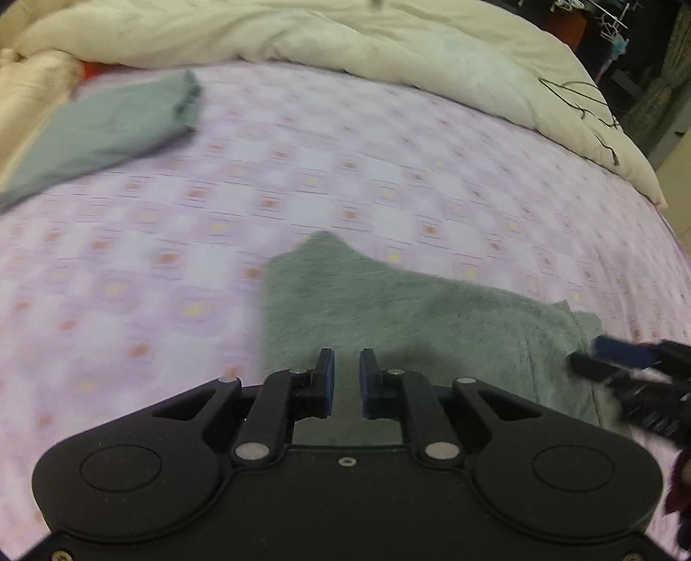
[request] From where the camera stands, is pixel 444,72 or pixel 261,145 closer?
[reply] pixel 261,145
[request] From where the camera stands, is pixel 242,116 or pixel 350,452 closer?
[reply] pixel 350,452
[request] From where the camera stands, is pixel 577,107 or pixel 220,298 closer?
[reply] pixel 220,298
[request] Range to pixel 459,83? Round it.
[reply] approximately 0.52 m
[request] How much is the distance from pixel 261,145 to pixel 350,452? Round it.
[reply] approximately 0.39 m
